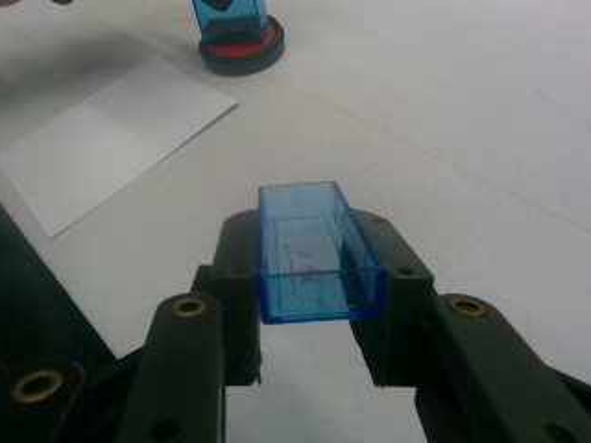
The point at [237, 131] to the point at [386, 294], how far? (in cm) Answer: Roughly 21.6 centimetres
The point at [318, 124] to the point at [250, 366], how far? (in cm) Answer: Roughly 21.2 centimetres
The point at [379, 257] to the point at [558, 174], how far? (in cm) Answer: Roughly 19.5 centimetres
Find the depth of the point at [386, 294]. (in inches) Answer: Roughly 3.0 inches
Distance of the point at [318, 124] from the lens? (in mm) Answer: Roughly 266 millimetres
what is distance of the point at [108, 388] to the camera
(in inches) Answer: Roughly 2.4 inches
